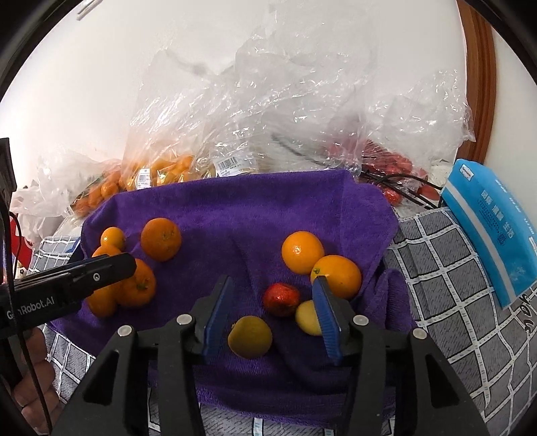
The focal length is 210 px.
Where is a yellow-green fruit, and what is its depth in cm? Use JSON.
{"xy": [250, 336], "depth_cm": 10.8}
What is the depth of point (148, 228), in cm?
16.6
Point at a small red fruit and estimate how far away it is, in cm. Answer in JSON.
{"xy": [281, 298], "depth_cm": 12.7}
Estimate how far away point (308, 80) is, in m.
0.156
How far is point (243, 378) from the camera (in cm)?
10.5
